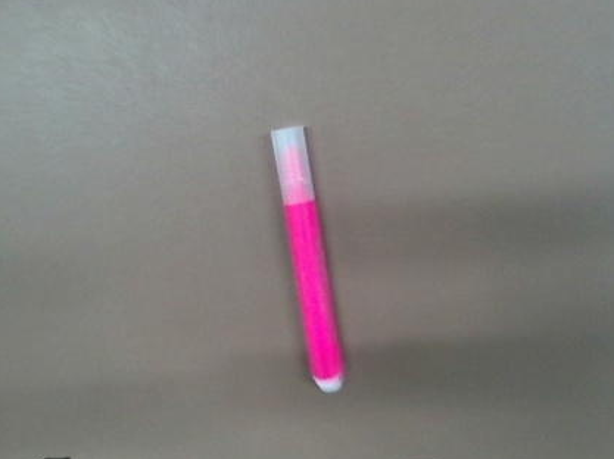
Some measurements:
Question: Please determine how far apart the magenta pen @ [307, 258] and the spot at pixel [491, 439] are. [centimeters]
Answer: 13.8 cm

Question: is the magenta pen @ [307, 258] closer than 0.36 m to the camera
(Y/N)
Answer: Y

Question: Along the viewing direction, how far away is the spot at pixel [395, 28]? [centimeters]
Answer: 26.3 cm

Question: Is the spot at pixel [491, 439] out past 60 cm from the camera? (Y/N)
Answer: N

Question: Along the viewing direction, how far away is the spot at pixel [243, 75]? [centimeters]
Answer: 26.8 cm

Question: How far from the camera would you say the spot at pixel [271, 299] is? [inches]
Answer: 11.3 in

